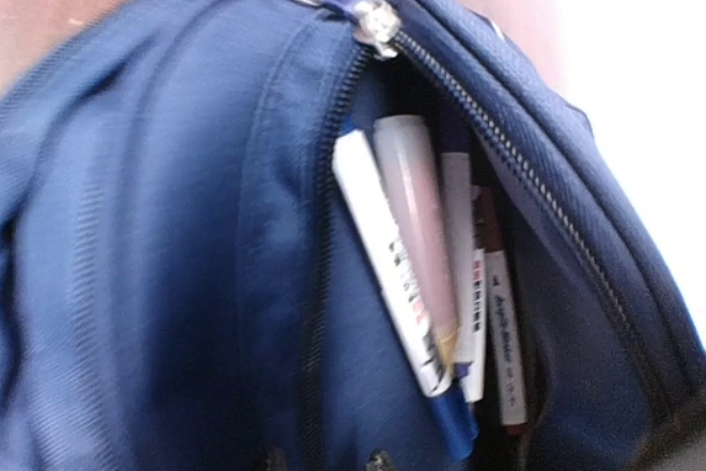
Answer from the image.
Question: Suppose a leash fixed at the camera lets a toy go as far as the pen seen at [497, 322] at most. Could the toy get to the white marker seen at [392, 260]?
Answer: yes

Question: With col = int(2 * x / width), which index would the pen seen at [497, 322] get, column 1 or column 0?
Answer: column 1

